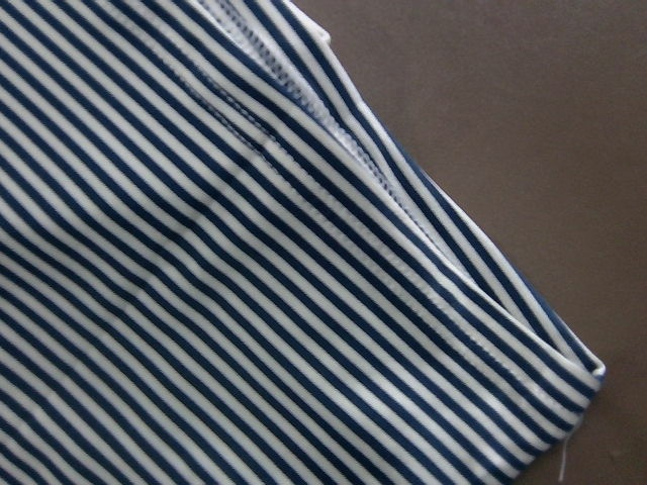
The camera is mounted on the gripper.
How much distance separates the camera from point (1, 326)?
around 15 cm
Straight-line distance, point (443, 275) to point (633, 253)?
around 6 cm
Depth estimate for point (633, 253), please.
around 15 cm
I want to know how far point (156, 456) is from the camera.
around 14 cm
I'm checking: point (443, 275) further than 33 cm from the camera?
no
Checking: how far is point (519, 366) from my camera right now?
around 15 cm
